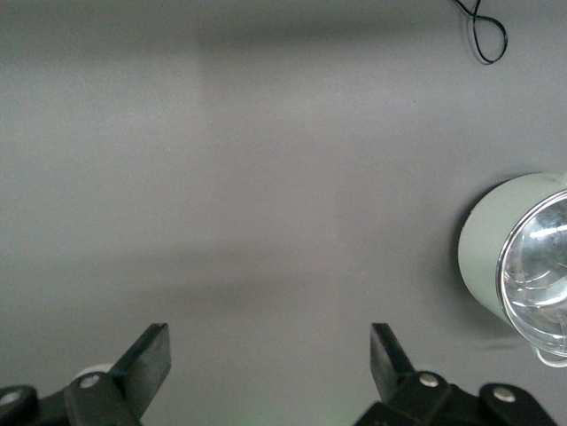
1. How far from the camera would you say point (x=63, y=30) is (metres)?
Estimated at 0.528 metres.
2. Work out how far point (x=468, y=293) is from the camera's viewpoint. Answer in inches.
Maybe 23.9 inches.
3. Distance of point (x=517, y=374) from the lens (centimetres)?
Around 63.7 centimetres.
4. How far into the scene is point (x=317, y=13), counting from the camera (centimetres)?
It's about 51.9 centimetres away.
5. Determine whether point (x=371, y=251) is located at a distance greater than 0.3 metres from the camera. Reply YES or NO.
YES
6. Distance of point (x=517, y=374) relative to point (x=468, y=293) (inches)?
About 7.7 inches, straight-line.
